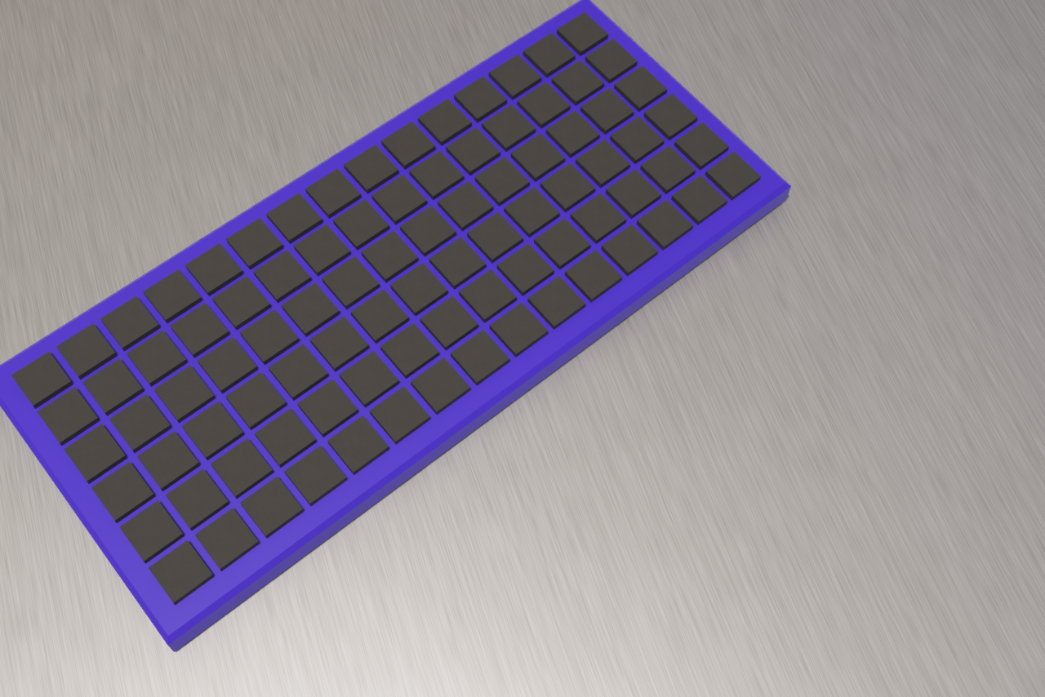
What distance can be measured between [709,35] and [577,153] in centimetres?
9.9

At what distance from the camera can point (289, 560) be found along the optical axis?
450mm

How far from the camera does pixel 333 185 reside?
51.1 centimetres

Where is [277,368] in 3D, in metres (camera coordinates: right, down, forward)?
(-0.092, 0.007, 0.474)

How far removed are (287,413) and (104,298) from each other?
3.93 inches

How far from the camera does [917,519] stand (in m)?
0.471

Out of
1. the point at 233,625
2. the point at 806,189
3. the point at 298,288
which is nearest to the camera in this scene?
the point at 233,625

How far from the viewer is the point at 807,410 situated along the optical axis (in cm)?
49.0

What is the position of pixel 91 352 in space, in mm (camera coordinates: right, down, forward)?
(-162, 1, 475)

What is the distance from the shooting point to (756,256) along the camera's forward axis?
521 millimetres

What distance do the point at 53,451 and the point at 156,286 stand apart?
0.243 ft

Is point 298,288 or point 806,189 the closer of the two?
point 298,288

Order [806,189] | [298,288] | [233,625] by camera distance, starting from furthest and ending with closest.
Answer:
[806,189]
[298,288]
[233,625]

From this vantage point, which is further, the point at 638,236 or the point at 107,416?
the point at 638,236

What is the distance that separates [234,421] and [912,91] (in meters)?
0.327

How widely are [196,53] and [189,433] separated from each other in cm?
19.2

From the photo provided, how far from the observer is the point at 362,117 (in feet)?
1.797

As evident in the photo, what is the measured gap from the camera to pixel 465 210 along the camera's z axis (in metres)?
0.507

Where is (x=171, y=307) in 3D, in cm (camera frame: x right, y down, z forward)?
(-13.5, -1.6, 48.5)

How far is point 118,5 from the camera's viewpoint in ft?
1.878

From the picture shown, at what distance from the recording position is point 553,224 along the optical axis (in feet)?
1.670

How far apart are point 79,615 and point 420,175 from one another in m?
0.212
